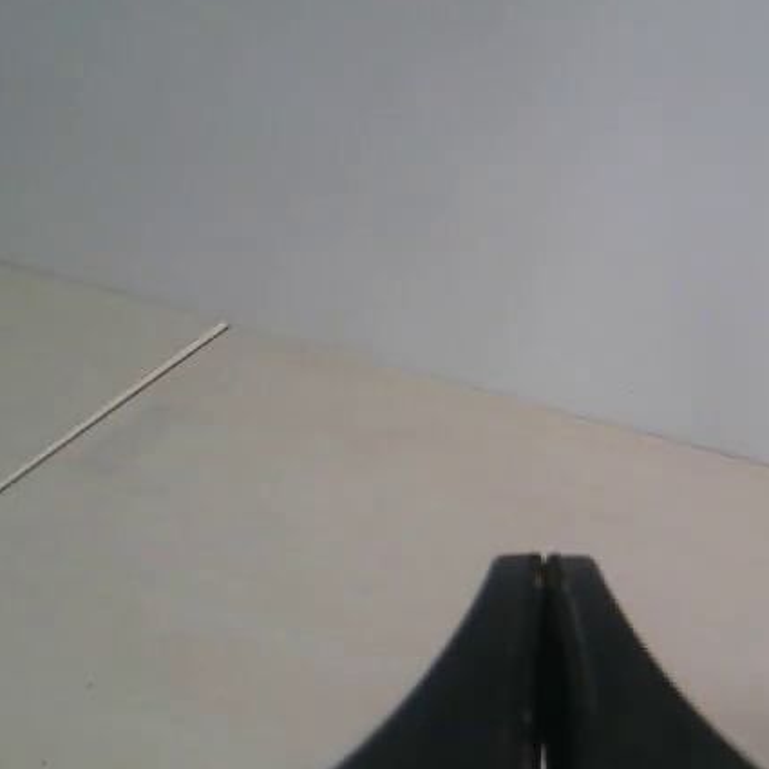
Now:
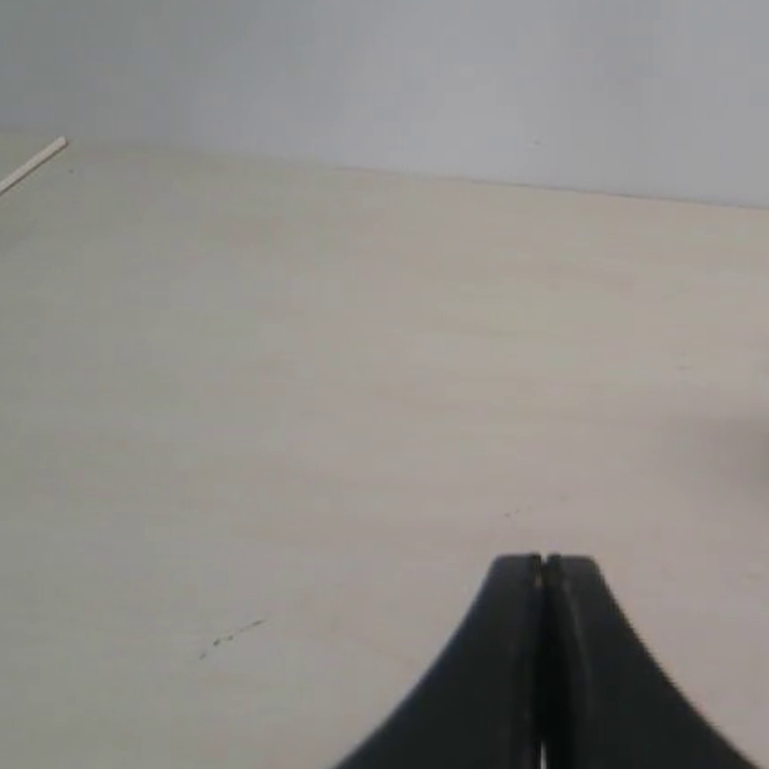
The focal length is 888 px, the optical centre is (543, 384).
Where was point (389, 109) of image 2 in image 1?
[507, 345]
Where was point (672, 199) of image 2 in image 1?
[747, 462]
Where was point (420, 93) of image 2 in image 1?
[537, 337]
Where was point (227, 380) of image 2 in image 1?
[329, 594]
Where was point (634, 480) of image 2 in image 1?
hidden
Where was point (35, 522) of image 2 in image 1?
[152, 714]
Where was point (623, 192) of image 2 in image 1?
[703, 448]
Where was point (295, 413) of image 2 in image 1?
[383, 638]
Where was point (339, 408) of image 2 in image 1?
[421, 639]
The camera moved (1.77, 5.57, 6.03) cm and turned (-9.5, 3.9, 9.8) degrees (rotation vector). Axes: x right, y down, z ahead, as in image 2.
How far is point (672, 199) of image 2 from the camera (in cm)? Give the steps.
In image 1: (747, 462)
Lens distortion: small
With the camera's turn undone = (747, 462) rotated by (9.5, -3.9, -9.8) degrees = (682, 285)
Parallax in y = 285 - 199 = 86 px
Pixels from centre = 285 - 384 = -99 px
Depth = (focal length * move down - pixels from centre * move ahead) / parallax = (888 * 5.57 - (-99) * 6.03) / 86 = (4946.16 - (-596.97)) / 86 = 5543.13 / 86 = 64.5 cm
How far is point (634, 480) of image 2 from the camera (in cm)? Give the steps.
In image 1: hidden, so can't triangulate
Depth by eye: about 39.6 cm
